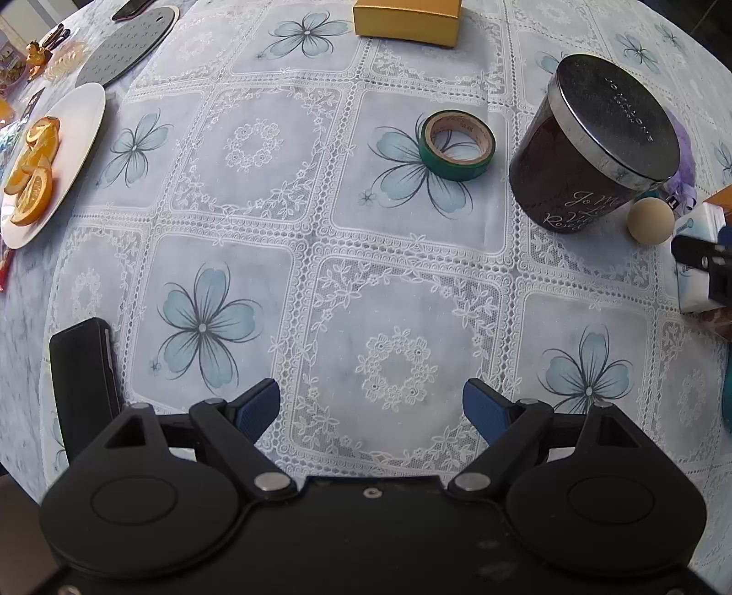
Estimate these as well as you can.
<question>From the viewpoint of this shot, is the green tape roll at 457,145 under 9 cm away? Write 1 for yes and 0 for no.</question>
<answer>0</answer>
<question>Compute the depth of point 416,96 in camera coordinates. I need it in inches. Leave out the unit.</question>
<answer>8.7</answer>
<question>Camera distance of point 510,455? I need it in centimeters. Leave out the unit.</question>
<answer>6.9</answer>
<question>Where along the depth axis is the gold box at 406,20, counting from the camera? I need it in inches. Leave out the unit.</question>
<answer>8.1</answer>
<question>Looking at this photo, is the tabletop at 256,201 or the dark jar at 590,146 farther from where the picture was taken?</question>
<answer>tabletop</answer>
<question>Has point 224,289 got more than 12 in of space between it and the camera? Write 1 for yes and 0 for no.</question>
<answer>0</answer>
